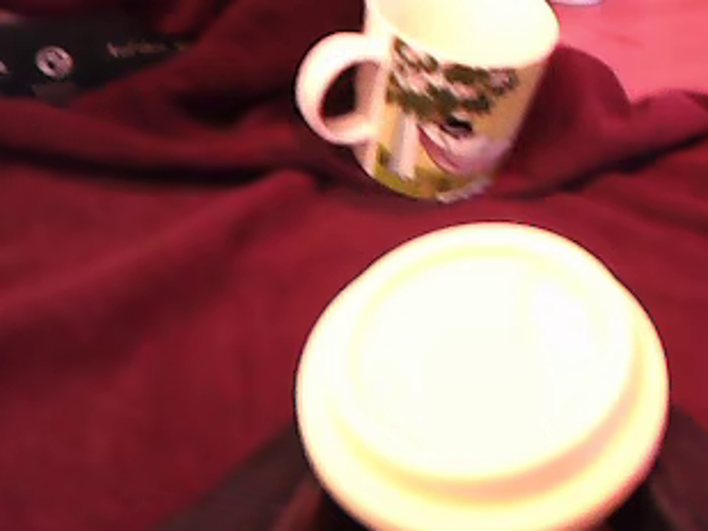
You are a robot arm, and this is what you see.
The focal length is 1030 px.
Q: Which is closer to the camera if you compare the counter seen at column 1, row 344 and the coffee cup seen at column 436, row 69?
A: counter
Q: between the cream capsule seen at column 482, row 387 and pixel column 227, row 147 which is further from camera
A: pixel column 227, row 147
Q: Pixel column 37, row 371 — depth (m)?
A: 0.338
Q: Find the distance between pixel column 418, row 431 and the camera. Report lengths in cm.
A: 9.0
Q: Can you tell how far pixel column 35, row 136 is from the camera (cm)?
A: 41.8
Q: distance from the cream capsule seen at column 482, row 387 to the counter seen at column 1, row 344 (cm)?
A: 27.4
